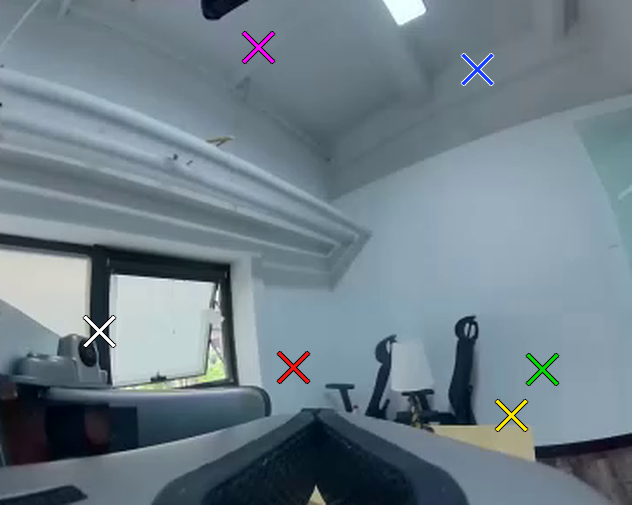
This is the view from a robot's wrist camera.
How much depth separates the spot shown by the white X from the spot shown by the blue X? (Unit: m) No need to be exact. Roughly 0.9 metres farther from the camera.
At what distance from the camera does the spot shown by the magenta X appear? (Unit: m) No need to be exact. 1.7 metres.
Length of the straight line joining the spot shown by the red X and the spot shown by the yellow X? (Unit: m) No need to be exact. 1.6 metres
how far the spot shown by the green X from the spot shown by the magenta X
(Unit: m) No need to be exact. 3.1 metres or so.
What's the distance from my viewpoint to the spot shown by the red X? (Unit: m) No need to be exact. About 1.8 metres.
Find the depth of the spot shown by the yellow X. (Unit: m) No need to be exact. About 1.3 metres.
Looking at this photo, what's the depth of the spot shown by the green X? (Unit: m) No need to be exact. I'd estimate 1.3 metres.
